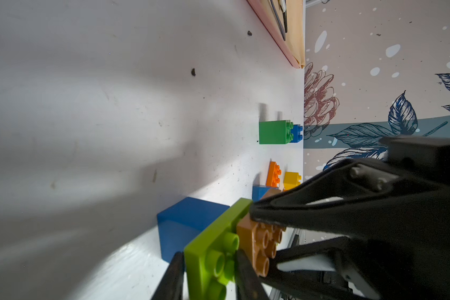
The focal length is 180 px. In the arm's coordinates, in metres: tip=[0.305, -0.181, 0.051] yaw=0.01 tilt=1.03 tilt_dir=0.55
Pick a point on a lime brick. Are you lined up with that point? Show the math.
Lime brick: at (212, 249)
Where the gripper would land if it went straight down: (171, 244)
Offset right in the image ≈ -0.008 m (as if seen from straight overhead; perspective puts the point's pixel right of the landing spot)
Offset up in the image ≈ 0.009 m (as if seen from straight overhead; perspective puts the point's pixel below the landing spot)
Image right, in the arm's axes = (cos(yaw), sin(yaw)) = (cos(0.01), sin(0.01)) = (1.000, 0.010)
Image up, in the arm's axes = (-sin(yaw), cos(yaw)) = (-0.010, 1.000)
Move = offset right × image right + offset up × image up = -0.008 × (1.000, 0.010) + 0.009 × (-0.010, 1.000) = (-0.008, 0.009) m
New position = tip + move = (0.305, -0.181) + (-0.008, 0.009) = (0.297, -0.172) m
Distance to move = √((-0.008)² + 0.009²) = 0.012 m
Lined up (within 0.02 m)? 0.012 < 0.02, so yes
